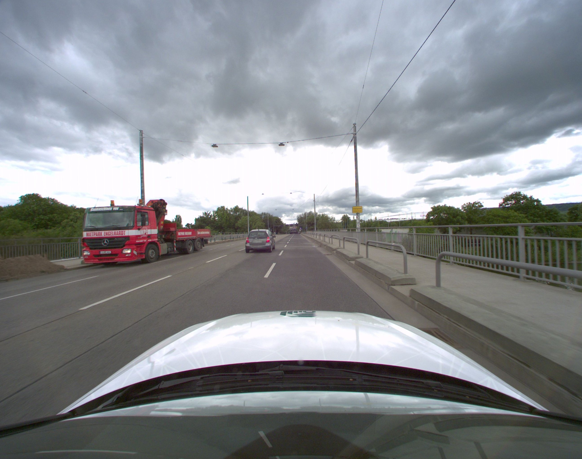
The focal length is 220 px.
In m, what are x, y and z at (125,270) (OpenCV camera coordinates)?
(-6.87, 1.69, 8.81)

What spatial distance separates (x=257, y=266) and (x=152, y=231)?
267 inches

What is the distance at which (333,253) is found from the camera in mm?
13002

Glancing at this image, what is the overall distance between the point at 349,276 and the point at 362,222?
198 feet

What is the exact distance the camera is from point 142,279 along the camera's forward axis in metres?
6.94

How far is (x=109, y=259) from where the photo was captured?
10.1m

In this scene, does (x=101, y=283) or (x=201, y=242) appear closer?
(x=101, y=283)

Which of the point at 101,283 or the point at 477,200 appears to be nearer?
the point at 101,283

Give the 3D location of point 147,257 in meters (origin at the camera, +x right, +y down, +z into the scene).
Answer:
(-7.54, 1.47, 11.10)

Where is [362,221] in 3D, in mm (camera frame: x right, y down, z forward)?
(20003, -1885, 64311)

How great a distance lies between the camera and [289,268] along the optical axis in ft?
27.3

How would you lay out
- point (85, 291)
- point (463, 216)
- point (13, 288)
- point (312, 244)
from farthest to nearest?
point (463, 216) > point (312, 244) > point (13, 288) > point (85, 291)

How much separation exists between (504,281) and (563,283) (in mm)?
898

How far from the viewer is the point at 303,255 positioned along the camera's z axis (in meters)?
12.3

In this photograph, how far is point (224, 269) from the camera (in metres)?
8.26

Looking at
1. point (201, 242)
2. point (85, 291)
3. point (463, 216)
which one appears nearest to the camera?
point (85, 291)

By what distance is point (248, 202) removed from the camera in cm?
6444

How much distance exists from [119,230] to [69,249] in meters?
5.95

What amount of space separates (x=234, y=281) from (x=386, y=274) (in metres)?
4.19

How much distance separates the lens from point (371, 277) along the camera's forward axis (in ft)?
20.9

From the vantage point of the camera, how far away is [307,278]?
6.67 m

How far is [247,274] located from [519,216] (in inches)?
3206

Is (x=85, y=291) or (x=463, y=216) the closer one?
(x=85, y=291)
